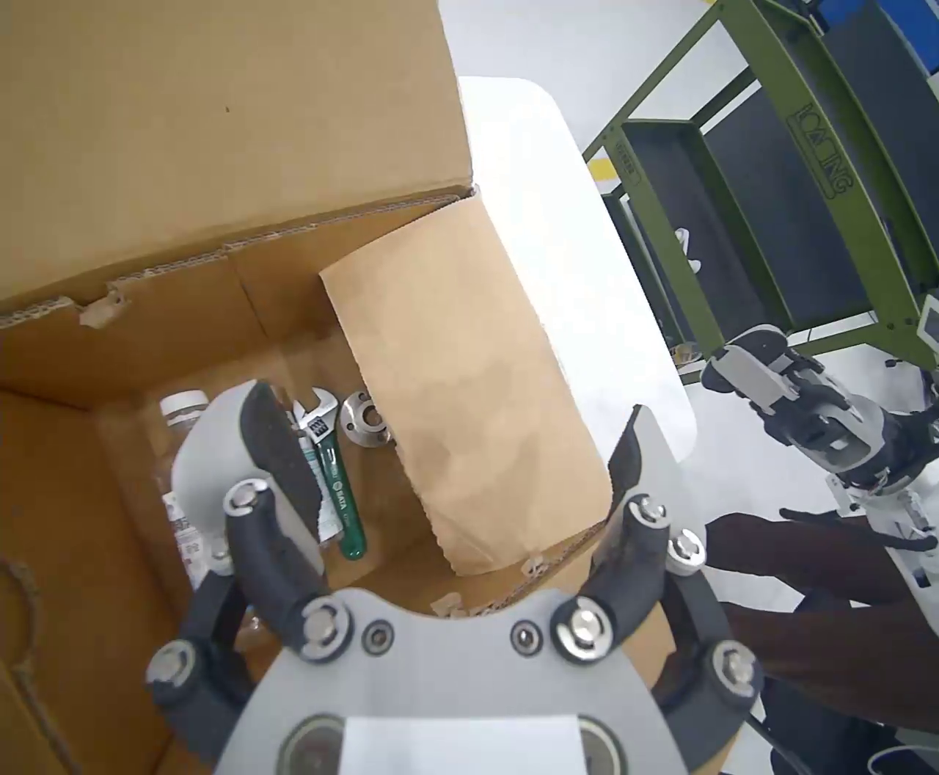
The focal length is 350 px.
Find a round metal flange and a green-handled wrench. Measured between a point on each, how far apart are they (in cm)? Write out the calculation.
Round metal flange: at (364, 417), depth ≈ 33.5 cm
Green-handled wrench: at (334, 478), depth ≈ 31.0 cm
Offset in the image plane ≈ 5.6 cm
Depth offset = 33.5 - 31.0 = 2.5 cm
Distance = √(offset in the image plane² + depth offset²) = √(5.6² + 2.5²) = 6.1 cm
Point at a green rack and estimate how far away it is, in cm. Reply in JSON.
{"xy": [799, 220], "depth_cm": 94.3}
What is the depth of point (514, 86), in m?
0.487
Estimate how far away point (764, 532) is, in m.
0.807
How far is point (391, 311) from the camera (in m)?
0.230
